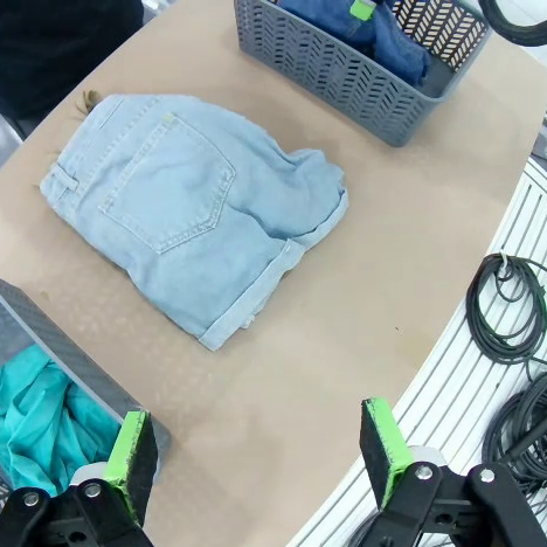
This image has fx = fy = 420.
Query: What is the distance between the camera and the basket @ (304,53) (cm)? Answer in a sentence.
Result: The distance from the camera to the basket @ (304,53) is 46.5 cm.
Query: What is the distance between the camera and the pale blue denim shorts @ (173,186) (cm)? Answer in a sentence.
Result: The distance from the camera to the pale blue denim shorts @ (173,186) is 41.8 cm.
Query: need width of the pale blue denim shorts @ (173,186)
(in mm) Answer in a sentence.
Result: The breadth of the pale blue denim shorts @ (173,186) is about 207 mm.
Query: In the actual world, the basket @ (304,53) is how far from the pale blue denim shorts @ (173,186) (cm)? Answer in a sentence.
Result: The pale blue denim shorts @ (173,186) lies at a distance from the basket @ (304,53) of about 24.0 cm.
